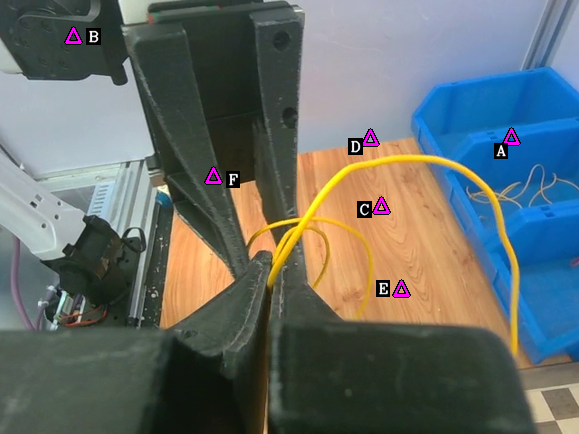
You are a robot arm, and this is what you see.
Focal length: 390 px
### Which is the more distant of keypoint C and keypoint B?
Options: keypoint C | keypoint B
keypoint C

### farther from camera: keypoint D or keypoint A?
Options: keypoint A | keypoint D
keypoint D

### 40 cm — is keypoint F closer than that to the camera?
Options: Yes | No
Yes

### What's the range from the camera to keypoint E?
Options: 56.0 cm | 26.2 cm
56.0 cm

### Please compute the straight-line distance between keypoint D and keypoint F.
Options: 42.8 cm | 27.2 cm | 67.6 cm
67.6 cm

